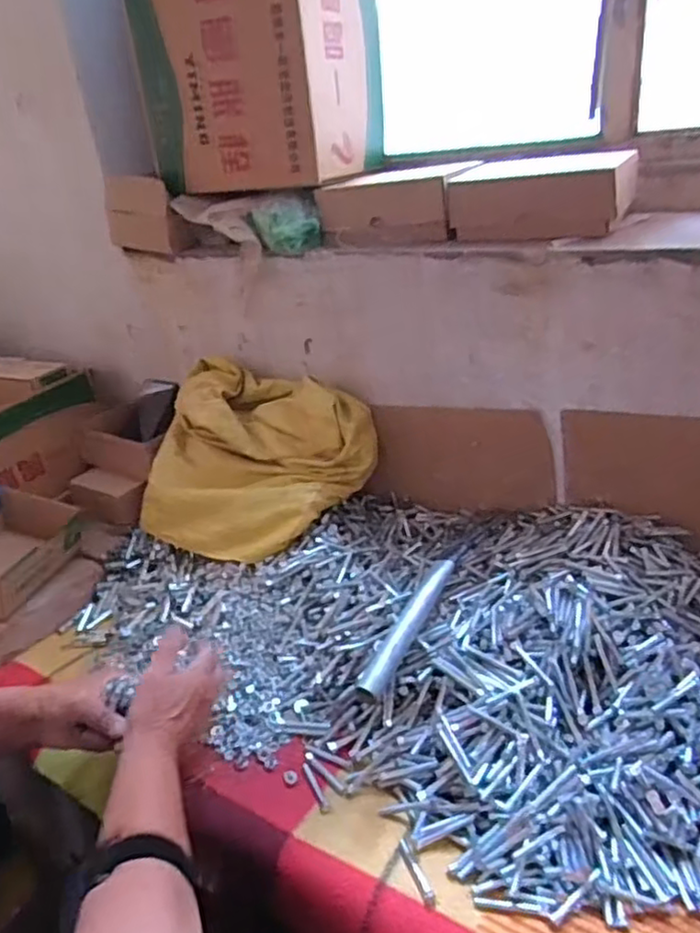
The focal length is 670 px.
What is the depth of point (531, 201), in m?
0.733
